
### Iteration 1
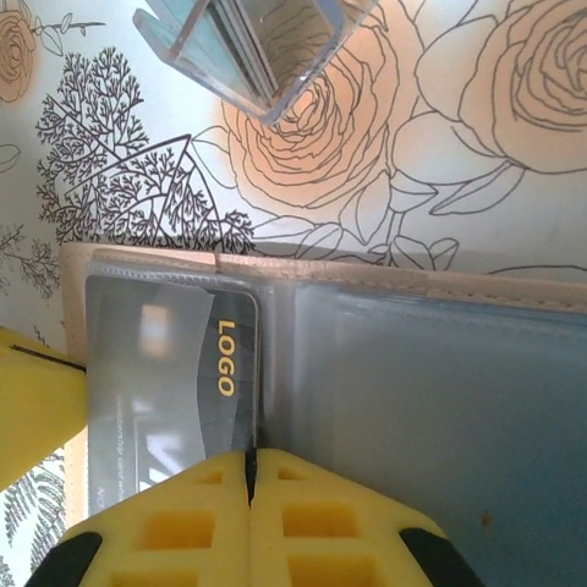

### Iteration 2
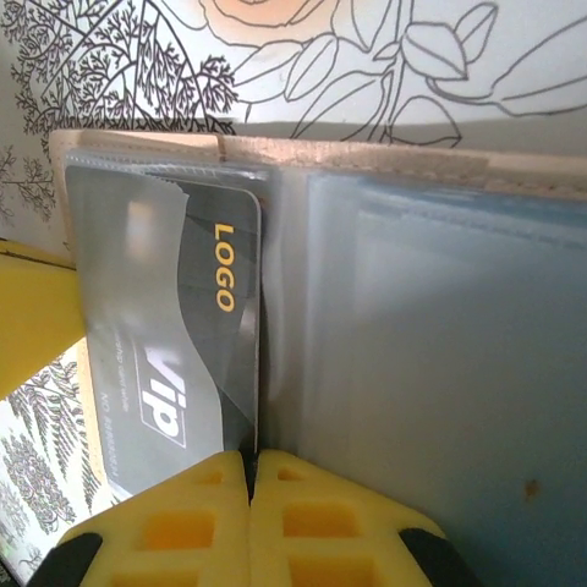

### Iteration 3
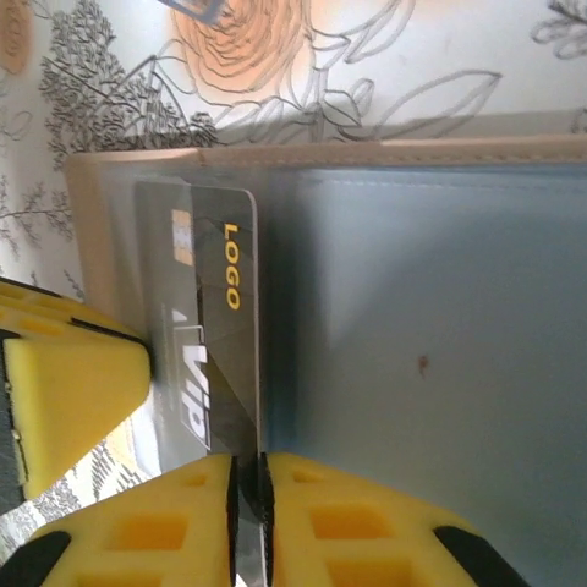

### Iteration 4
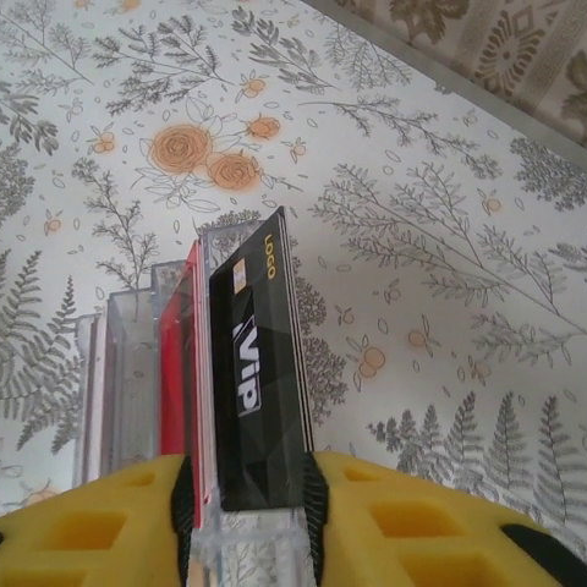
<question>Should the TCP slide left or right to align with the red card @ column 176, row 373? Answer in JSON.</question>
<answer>{"value": "left"}</answer>
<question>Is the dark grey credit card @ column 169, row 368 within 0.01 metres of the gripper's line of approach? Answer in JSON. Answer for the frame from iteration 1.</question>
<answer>{"value": false}</answer>
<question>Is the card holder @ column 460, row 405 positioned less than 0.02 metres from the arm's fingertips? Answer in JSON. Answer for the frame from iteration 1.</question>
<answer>{"value": false}</answer>
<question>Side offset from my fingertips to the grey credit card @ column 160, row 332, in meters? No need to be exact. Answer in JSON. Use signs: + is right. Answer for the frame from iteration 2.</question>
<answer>{"right_m": -0.02}</answer>
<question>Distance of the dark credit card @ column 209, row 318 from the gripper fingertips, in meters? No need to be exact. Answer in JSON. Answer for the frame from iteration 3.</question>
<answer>{"value_m": 0.03}</answer>
